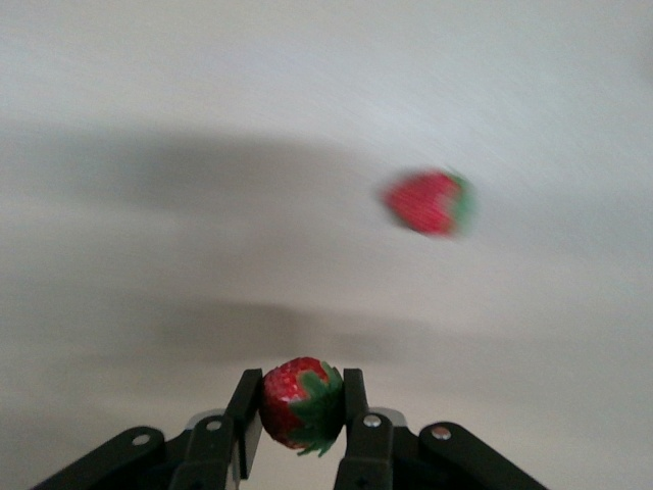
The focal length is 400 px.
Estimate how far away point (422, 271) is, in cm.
20.0
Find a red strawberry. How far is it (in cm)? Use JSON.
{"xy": [302, 412], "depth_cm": 12.8}
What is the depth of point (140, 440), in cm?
10.7
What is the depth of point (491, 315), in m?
0.205
